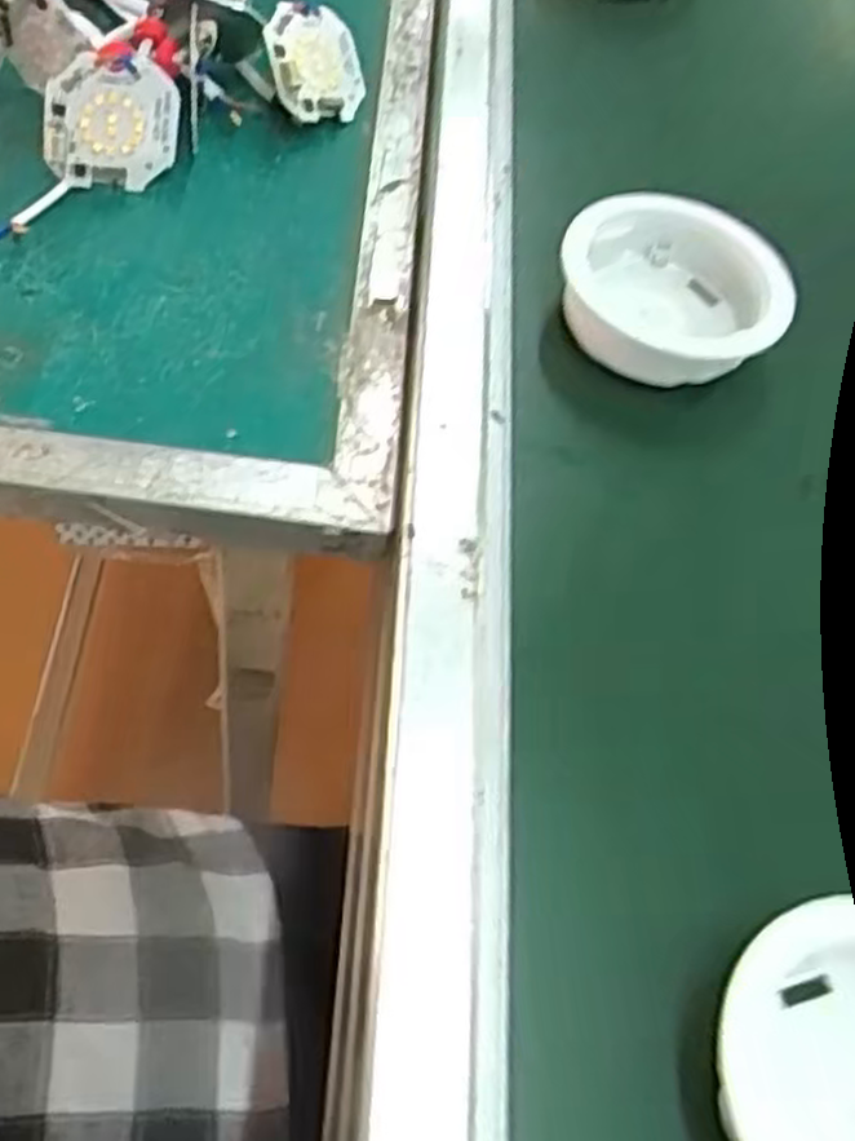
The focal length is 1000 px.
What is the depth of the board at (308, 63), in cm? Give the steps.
Edge pixels: (314, 5), (314, 125)
Actual size ≈ 4.9 cm
Size in pixels = 125 − 5 = 120 px
Distance from the camera = focal length × actual size ÷ size in pixels = 1000 × 4.9 ÷ 120 = 40.8 cm
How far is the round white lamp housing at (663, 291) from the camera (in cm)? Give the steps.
Edge pixels: (560, 291), (797, 291)
Actual size ≈ 8.0 cm
Size in pixels = 797 − 560 = 237 px
Distance from the camera = focal length × actual size ÷ size in pixels = 1000 × 8.0 ÷ 237 = 33.8 cm
